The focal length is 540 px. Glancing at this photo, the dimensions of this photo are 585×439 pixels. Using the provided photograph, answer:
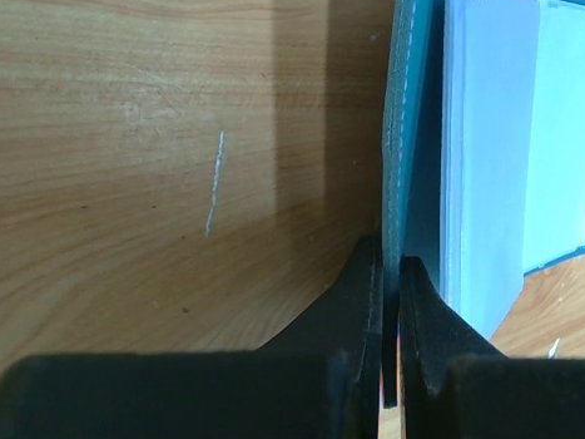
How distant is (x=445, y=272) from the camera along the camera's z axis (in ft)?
0.401

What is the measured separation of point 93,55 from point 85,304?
0.046 m

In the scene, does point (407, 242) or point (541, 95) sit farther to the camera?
point (541, 95)

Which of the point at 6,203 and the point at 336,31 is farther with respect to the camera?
the point at 336,31

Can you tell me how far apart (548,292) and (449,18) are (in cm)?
16.3

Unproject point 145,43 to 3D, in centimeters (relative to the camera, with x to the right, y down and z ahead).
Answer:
(-2.6, -3.2, 10.4)

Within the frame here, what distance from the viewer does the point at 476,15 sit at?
10.5 centimetres

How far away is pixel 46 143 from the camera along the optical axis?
0.330ft

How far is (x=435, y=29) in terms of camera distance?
4.19 inches

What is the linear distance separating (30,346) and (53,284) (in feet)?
0.040

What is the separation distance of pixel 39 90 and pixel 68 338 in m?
0.046

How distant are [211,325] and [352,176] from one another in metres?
0.050

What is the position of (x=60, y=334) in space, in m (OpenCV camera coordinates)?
(-0.042, 0.021, 0.112)

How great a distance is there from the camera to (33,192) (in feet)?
0.334

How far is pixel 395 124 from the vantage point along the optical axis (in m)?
0.106

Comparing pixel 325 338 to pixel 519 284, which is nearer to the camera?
pixel 325 338

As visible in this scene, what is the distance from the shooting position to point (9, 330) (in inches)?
4.21

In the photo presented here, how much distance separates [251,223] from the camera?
0.419ft

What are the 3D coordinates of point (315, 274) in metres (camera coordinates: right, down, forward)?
(0.006, 0.014, 0.143)

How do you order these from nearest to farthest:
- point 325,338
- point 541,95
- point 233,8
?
point 325,338
point 233,8
point 541,95

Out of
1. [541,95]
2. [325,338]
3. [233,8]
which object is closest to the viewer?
[325,338]

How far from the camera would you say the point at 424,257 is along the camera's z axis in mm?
125

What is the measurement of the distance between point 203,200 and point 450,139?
5.4 cm
